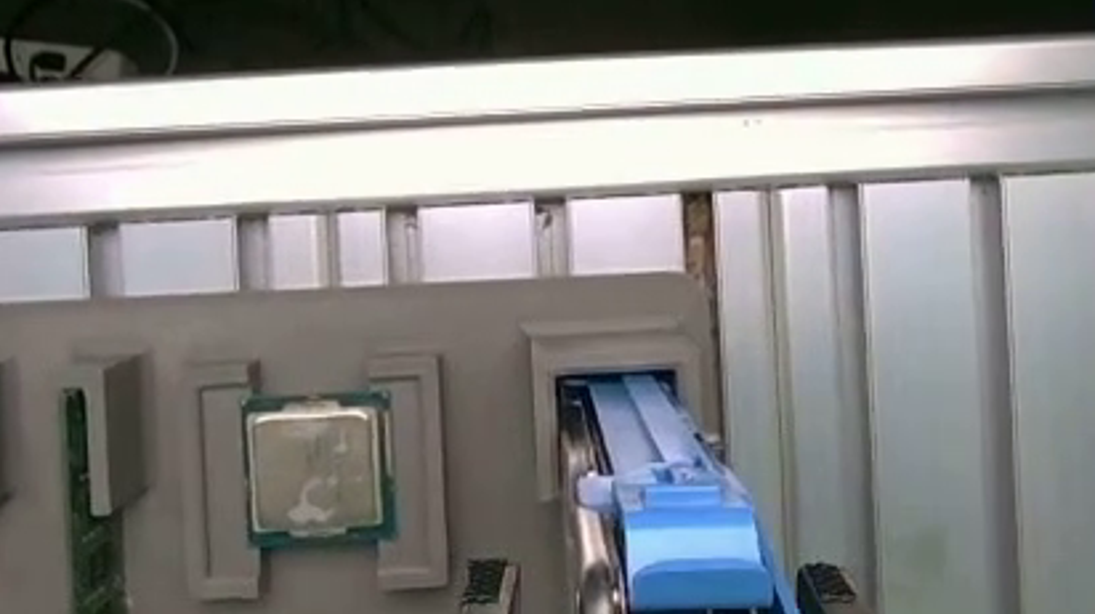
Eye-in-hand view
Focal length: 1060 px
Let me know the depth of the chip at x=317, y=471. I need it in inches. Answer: Roughly 10.3 inches.
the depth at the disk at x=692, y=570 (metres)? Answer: Roughly 0.131 metres.
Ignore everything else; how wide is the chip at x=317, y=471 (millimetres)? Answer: Roughly 37 millimetres.
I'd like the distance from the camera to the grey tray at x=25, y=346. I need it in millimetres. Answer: Roughly 270 millimetres.
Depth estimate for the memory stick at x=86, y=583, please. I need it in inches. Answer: Roughly 9.8 inches.
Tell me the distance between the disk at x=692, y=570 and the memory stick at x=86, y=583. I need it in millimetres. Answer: Roughly 184 millimetres.
